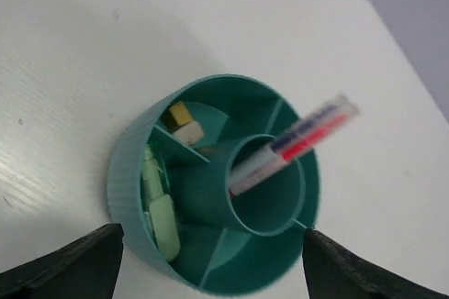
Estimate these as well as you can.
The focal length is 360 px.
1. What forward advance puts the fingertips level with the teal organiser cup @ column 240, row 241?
9.1 cm.
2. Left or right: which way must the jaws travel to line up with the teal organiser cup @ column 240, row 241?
Right.
